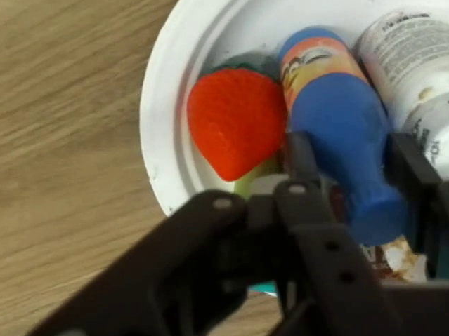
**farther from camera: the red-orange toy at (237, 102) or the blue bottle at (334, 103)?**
That's the red-orange toy.

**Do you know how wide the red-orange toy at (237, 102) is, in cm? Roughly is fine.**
Somewhere near 4 centimetres.

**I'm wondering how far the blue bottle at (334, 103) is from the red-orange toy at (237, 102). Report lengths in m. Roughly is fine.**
Straight line: 0.04 metres.

